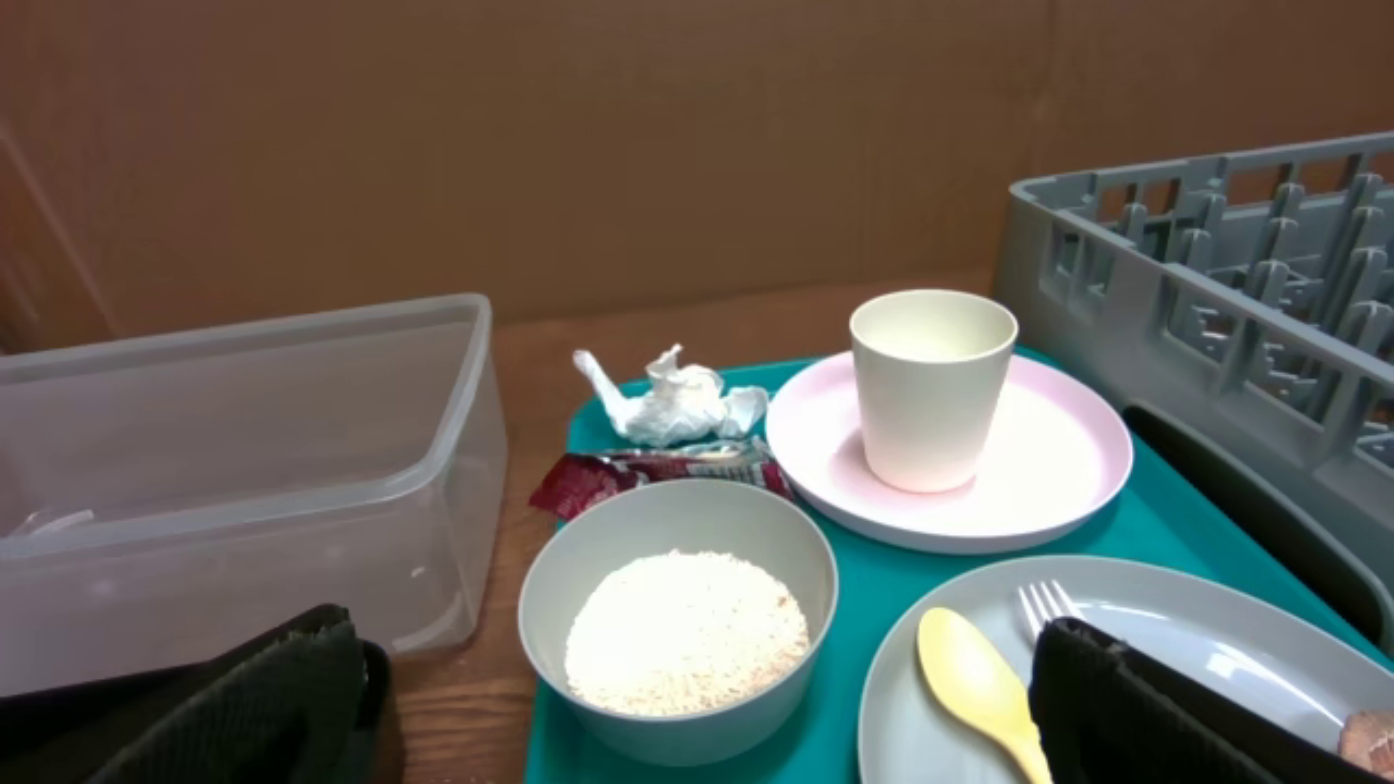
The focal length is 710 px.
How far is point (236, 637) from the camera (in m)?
0.283
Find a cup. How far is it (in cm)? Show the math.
Pixel: (931, 336)
Edge pixels: (933, 290), (933, 491)
Span in the image = 491 − 290 = 201 px
Real span ≈ 10.1 cm
Distance from the camera = focal length × real span ÷ span in the image = 710 × 10.1 ÷ 201 = 35.7 cm
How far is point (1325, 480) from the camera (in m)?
0.273
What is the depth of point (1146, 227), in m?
0.504
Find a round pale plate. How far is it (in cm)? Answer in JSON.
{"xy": [1057, 456], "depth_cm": 37.2}
